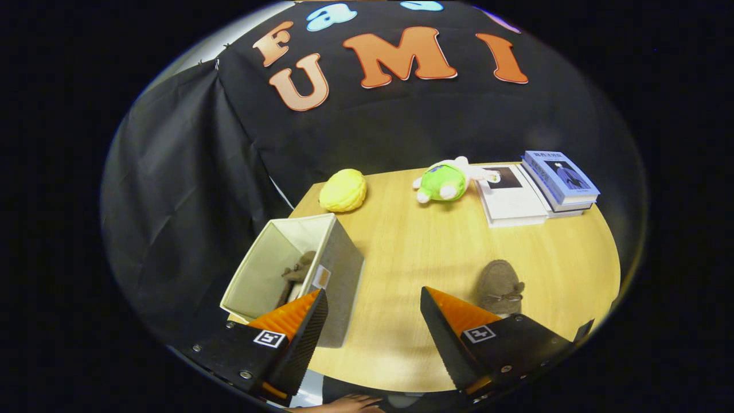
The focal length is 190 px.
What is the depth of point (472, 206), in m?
0.462
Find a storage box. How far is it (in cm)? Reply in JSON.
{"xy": [291, 236], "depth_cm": 40.4}
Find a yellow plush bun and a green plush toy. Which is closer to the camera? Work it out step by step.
Yellow plush bun: pixel (342, 194), depth ≈ 55.8 cm
Green plush toy: pixel (442, 185), depth ≈ 42.8 cm
Depths: 42.8 < 55.8
Answer: green plush toy
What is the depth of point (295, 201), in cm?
115.2
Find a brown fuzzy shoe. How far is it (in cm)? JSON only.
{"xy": [500, 287], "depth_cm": 22.6}
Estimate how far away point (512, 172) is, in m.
0.465
